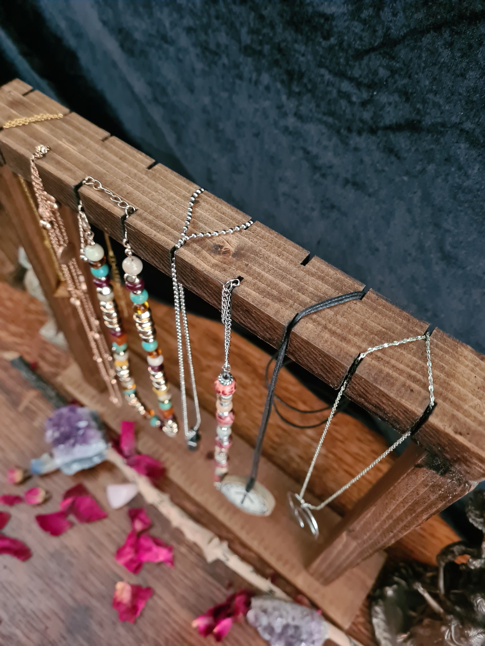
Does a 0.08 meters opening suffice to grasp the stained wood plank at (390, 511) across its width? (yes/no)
Yes
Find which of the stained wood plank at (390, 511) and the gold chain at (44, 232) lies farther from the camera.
The gold chain
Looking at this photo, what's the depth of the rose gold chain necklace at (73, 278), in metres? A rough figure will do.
0.49 meters
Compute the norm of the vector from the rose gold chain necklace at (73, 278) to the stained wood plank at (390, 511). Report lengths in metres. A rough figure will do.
0.33 meters
